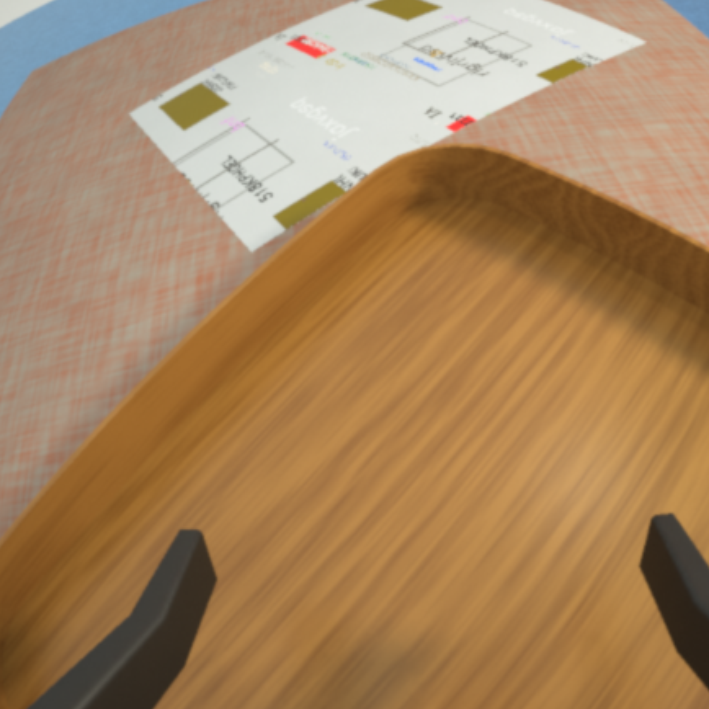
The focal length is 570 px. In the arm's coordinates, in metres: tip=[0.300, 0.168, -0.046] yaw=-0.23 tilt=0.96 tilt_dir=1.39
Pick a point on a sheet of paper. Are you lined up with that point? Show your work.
Sheet of paper: at (361, 92)
Going straight down, the gripper lands at: (441, 592)
Error right in the picture ≈ -0.033 m
Error up in the picture ≈ 0.277 m
Picture right, in the arm's axes = (cos(yaw), sin(yaw)) = (cos(-0.23), sin(-0.23)) = (0.974, -0.228)
Picture up, in the arm's axes = (-sin(yaw), cos(yaw)) = (0.228, 0.974)
Move = error right * picture right + error up * picture up = -0.033 * (0.974, -0.228) + 0.277 * (0.228, 0.974) = (0.031, 0.277) m
Goal = tip + move = (0.300, 0.168) + (0.031, 0.277) = (0.331, 0.445) m
Length of the move = sqrt(0.031^2 + 0.277^2) = 0.279 m
Lined up (within 0.02 m)? 0.279 >= 0.02, so no
